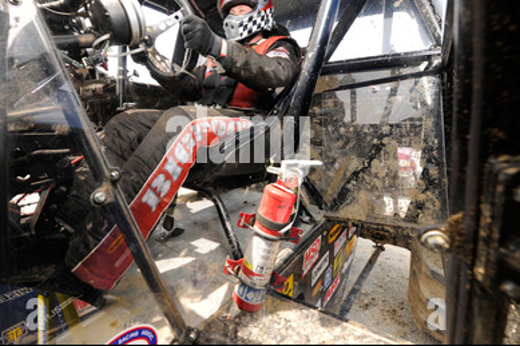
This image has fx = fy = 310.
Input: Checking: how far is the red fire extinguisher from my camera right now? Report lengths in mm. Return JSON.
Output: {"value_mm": 785}
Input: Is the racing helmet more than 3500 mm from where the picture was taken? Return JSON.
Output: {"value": false}
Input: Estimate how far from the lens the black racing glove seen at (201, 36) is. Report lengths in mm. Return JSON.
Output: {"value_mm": 1065}
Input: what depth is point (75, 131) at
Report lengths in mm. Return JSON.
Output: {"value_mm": 653}
